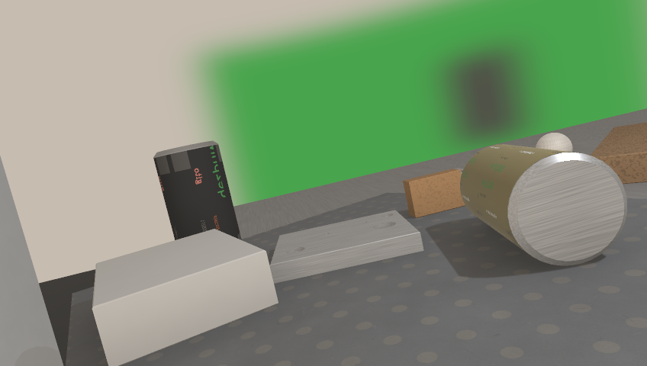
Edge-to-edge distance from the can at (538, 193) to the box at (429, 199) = 80 millimetres
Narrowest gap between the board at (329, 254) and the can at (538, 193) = 44 millimetres
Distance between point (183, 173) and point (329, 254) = 177 millimetres
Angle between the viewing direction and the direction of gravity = 84°
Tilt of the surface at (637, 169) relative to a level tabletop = 90°
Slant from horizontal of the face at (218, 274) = 90°
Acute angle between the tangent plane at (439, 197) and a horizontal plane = 90°
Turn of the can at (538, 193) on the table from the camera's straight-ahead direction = 5°
